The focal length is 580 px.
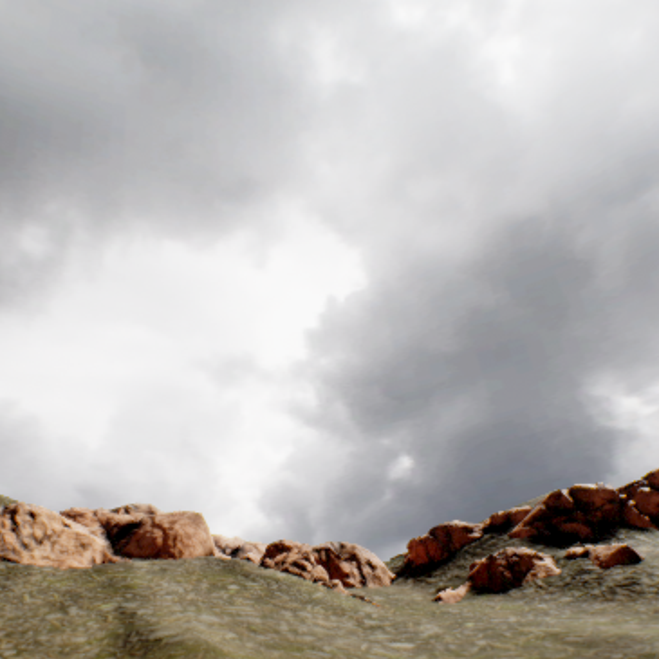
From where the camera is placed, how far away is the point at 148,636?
23936 millimetres

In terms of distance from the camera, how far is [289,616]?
3126cm

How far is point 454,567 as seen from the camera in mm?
51839

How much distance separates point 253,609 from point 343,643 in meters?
7.38

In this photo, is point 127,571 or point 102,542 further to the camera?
point 102,542

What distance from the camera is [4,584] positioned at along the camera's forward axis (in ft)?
120

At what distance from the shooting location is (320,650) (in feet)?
80.6

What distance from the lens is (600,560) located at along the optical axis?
4049cm

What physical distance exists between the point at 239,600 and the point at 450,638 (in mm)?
12797

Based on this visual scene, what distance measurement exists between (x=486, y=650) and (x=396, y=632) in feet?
18.8

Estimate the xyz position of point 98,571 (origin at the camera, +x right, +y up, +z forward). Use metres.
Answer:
(-17.87, -18.93, 41.52)

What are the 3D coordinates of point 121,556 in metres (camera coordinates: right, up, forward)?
(-19.27, -21.37, 50.09)

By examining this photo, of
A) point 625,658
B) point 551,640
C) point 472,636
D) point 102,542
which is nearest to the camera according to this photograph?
point 625,658

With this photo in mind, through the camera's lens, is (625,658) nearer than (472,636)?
Yes

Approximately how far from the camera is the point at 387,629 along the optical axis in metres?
31.5

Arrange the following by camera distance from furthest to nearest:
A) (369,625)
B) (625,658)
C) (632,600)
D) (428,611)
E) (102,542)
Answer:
(102,542) > (428,611) > (632,600) > (369,625) > (625,658)

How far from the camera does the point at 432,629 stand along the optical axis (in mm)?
31842

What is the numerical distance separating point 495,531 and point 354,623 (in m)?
27.8

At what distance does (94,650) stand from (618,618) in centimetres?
2695

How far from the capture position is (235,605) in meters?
32.3

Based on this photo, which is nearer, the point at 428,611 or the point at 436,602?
the point at 428,611

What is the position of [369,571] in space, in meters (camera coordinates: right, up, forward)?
(3.68, -23.45, 52.93)

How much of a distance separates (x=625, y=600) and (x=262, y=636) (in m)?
23.1
